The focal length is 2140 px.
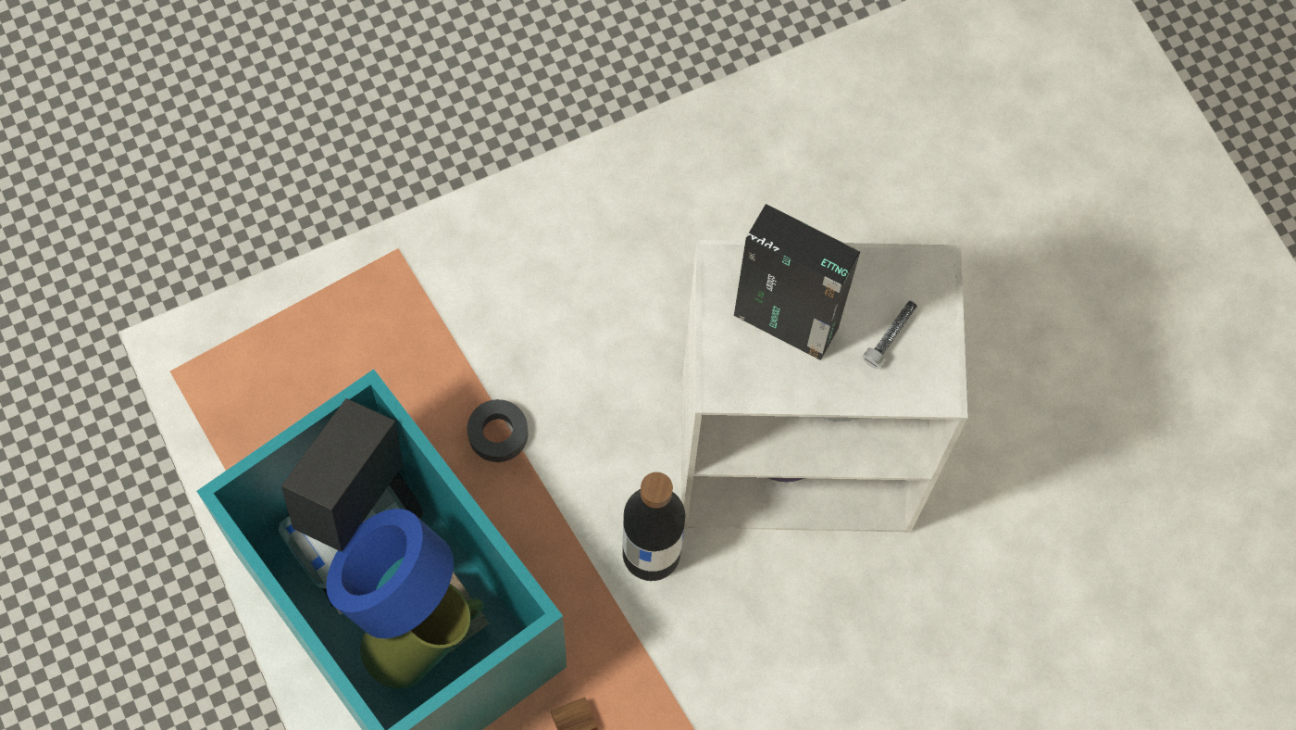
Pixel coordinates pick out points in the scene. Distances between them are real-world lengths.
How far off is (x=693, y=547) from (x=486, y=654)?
0.784 feet

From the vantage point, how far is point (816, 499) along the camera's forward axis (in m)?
2.217

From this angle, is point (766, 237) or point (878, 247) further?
point (878, 247)

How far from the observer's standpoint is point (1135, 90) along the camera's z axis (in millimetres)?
2395

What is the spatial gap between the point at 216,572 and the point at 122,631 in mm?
140

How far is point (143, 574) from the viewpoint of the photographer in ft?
9.235

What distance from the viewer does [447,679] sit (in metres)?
2.145

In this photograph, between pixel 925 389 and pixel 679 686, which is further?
pixel 679 686

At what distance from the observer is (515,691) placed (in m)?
2.083

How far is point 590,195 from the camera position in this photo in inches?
92.03

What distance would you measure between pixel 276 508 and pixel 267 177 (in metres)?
0.993

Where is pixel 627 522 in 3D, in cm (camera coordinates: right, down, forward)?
(-2.0, 15.1, 206.2)

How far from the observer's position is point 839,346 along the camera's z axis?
1.889 m

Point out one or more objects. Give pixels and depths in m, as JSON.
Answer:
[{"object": "bolt", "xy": [891, 334], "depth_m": 1.878}]

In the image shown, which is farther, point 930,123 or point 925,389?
point 930,123

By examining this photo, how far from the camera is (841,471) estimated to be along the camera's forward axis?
2.038m

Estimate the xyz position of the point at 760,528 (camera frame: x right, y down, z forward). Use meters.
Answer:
(0.116, 0.169, 2.208)

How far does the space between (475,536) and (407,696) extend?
0.670ft
